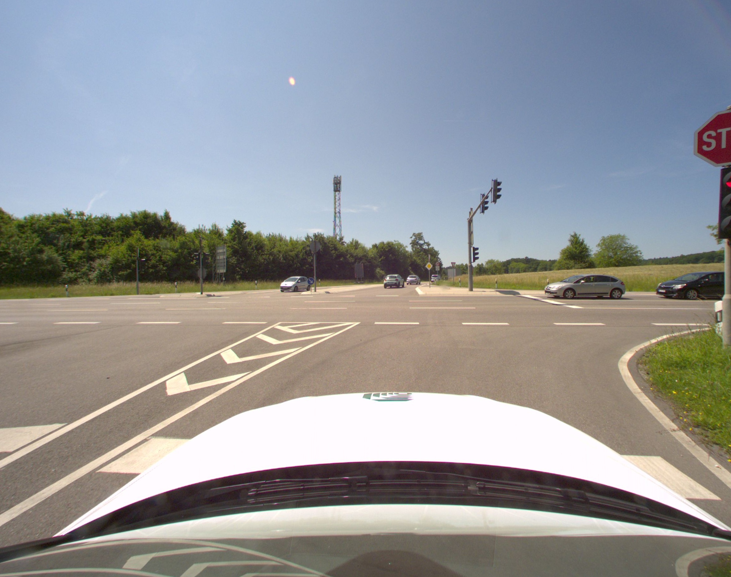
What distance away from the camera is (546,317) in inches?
418

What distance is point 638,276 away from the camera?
26858mm

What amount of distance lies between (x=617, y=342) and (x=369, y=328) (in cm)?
625

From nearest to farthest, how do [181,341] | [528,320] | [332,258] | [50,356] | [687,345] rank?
1. [687,345]
2. [50,356]
3. [181,341]
4. [528,320]
5. [332,258]

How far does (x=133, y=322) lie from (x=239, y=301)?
782 cm

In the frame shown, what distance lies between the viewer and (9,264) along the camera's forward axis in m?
38.0

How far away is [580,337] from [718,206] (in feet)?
12.3

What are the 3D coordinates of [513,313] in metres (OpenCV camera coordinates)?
(6.09, 0.98, 12.04)

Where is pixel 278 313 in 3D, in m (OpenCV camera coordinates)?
(-3.68, 1.04, 13.30)

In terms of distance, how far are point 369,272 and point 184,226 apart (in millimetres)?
38420

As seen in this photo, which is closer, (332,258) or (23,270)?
(23,270)

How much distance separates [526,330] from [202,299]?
2124 cm

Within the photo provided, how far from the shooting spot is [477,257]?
22.2m

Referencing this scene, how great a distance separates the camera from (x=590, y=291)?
55.7ft

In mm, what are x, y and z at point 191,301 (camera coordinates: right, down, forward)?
(-11181, 816, 20303)

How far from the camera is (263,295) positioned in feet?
79.0

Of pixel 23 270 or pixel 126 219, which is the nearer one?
pixel 23 270

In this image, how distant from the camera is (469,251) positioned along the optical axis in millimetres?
22600

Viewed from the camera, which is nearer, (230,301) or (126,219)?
(230,301)

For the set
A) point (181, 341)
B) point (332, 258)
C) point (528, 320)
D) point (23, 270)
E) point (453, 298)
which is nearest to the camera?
point (181, 341)

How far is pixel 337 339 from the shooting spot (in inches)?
303

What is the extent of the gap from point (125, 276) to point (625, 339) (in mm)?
51899

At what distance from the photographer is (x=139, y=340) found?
8.18 metres
